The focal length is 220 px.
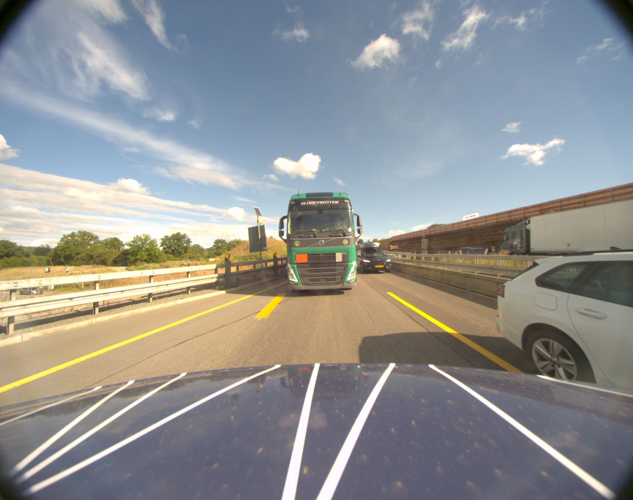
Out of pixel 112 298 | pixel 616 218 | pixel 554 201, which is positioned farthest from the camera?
pixel 554 201

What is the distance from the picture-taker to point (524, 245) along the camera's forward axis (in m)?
19.3

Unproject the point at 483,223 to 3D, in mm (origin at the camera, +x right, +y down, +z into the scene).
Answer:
(23096, -4027, 31018)

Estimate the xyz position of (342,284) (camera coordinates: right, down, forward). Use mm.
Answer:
(902, 1137, 7955)

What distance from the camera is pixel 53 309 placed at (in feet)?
16.4

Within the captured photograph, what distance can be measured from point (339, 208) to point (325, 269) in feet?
7.93

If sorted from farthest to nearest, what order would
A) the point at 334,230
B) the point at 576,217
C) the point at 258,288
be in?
1. the point at 576,217
2. the point at 258,288
3. the point at 334,230

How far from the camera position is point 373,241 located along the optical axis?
65.1m

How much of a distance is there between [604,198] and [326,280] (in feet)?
84.9

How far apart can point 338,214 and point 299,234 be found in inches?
66.6

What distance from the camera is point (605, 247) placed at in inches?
545

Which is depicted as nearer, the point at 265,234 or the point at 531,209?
the point at 265,234

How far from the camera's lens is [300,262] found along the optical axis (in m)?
7.38

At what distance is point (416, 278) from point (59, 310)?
13.2 metres

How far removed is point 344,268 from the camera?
7.93 m

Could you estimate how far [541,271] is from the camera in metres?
2.67

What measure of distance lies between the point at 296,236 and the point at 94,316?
6117 mm

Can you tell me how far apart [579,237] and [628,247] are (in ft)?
8.14

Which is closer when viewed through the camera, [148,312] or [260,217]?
[148,312]

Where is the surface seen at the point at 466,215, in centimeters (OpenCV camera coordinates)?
(2297, -569, 3433)

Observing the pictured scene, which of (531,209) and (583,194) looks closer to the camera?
(583,194)

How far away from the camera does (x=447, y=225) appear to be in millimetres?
39196

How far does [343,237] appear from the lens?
795 cm
